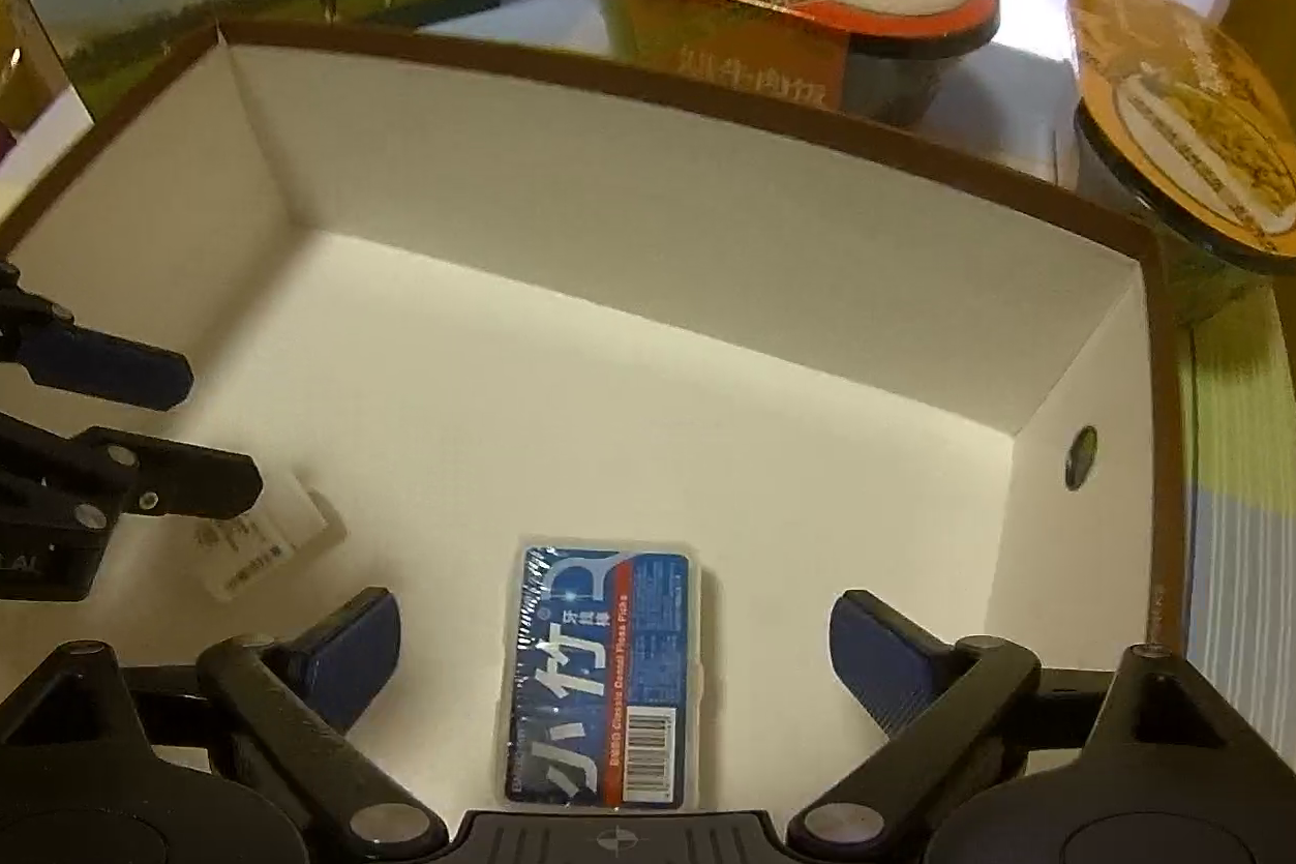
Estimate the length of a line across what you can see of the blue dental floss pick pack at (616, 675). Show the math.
Physical size ≈ 5.2 cm
Endpoints: (506, 671), (697, 679)
Size in pixels = √((697 - 506)² + (679 - 671)²) = 191 px
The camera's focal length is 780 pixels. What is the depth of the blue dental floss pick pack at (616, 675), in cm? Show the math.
Distance from the camera = focal length × physical size / size in pixels = 780 × 5.2 / 191 = 21.2 cm
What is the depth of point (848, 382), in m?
0.273
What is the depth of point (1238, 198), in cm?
21.0
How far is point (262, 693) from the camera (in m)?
0.079
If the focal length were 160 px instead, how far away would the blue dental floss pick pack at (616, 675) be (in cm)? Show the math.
Distance from the camera = focal length × physical size / size in pixels = 160 × 5.2 / 191 = 4.4 cm
